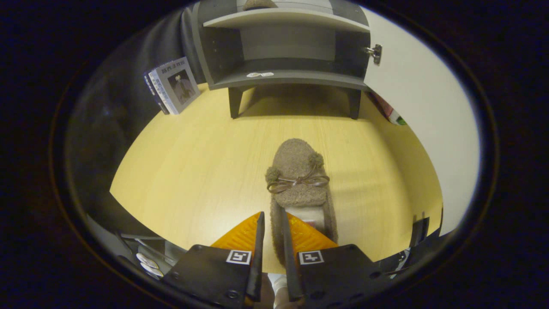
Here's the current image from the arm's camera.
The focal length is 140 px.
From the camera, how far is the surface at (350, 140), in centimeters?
29.5
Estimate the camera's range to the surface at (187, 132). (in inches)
13.4
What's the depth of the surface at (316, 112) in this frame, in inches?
14.2
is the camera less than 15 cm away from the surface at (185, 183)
No.
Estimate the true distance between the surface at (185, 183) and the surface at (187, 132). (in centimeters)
18.7
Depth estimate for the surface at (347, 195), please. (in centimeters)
22.2
